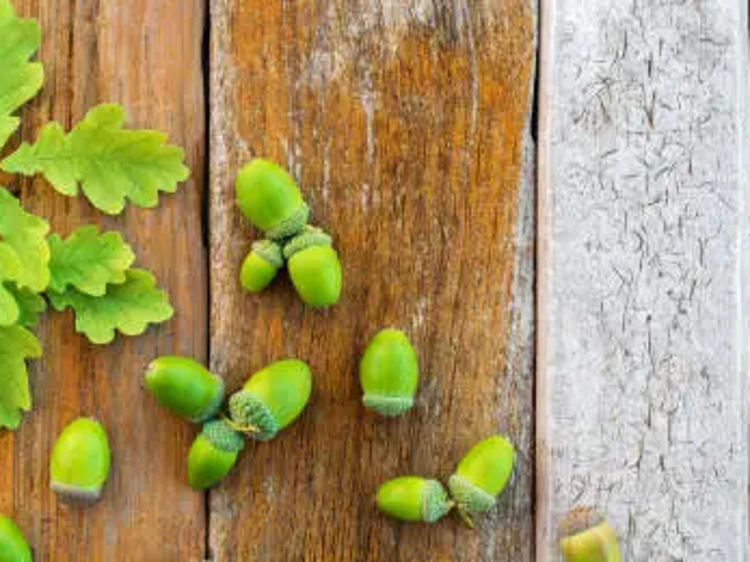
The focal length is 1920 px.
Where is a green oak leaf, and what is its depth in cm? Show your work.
Position in the image: (102, 161)
Endpoints: (7, 156), (189, 171)
Size in the image = √((189 - 7)² + (171 - 156)²) = 183 px
Physical size ≈ 5.2 cm
Distance from the camera = focal length · physical size / size in the image = 1920 · 5.2 / 183 = 54.6 cm
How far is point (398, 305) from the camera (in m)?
0.56
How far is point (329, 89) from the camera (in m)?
0.56
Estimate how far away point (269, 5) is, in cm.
56.0
